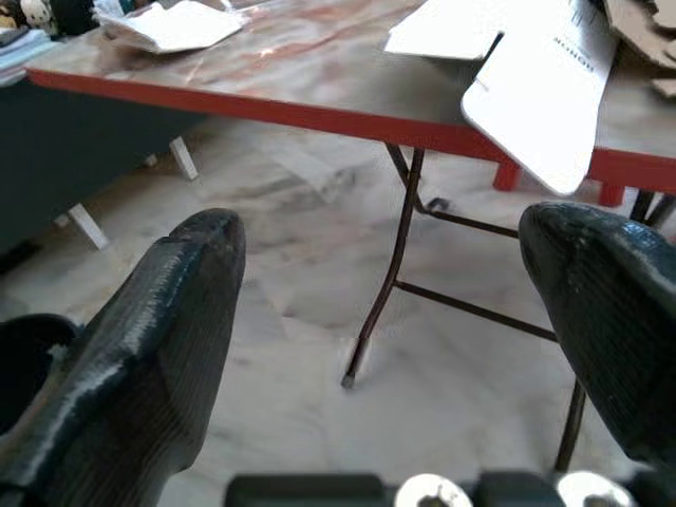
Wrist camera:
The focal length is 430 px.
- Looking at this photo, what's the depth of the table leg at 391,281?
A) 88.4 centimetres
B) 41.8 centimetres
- A)
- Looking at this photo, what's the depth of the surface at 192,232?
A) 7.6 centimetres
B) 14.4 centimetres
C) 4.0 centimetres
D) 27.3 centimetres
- A)
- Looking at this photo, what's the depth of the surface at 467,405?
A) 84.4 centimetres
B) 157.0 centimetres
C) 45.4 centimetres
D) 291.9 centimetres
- A)
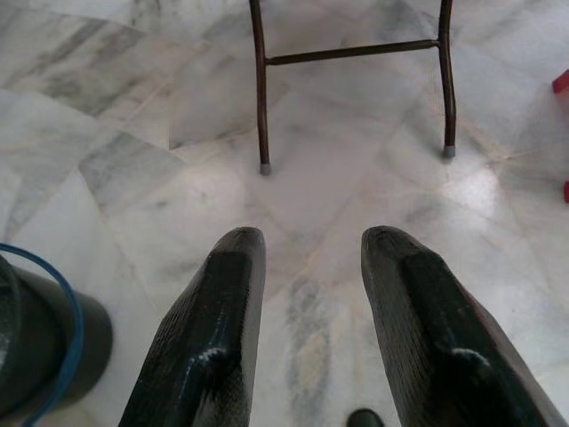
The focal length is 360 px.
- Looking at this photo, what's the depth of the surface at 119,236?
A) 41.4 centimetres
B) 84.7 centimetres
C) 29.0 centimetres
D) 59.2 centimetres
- B)
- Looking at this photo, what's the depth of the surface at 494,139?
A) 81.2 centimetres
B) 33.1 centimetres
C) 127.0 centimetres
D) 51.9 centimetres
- A)
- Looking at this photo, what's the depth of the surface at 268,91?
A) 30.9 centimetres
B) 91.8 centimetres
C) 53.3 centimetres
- B)
